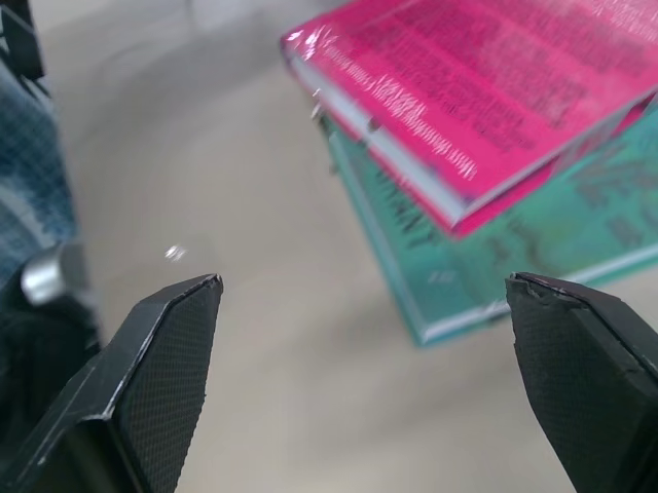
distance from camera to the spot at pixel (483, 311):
18.7 centimeters
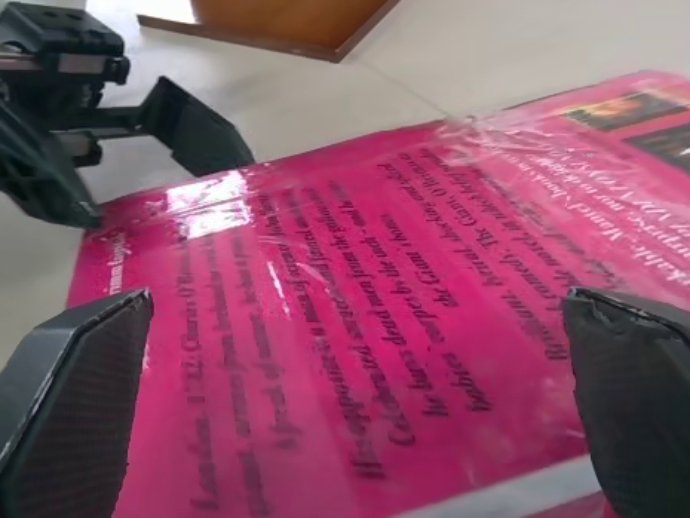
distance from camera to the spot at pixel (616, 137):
20.3 centimeters
